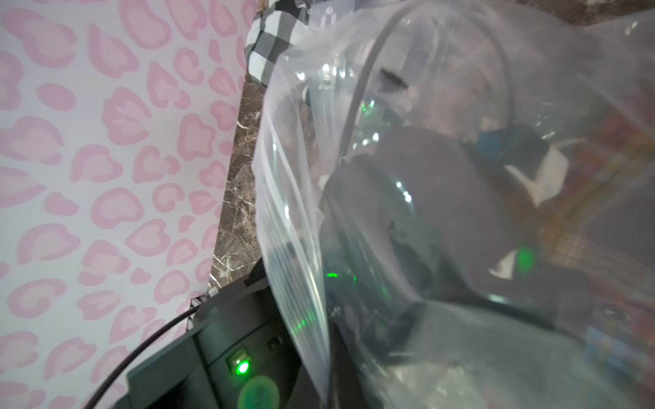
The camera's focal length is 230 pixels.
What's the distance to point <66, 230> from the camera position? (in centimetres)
36.8

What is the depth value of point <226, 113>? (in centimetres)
52.8

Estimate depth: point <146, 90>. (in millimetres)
408

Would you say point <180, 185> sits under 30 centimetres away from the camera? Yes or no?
no

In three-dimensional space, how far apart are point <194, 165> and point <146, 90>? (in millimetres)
146

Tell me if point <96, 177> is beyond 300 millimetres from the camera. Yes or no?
yes

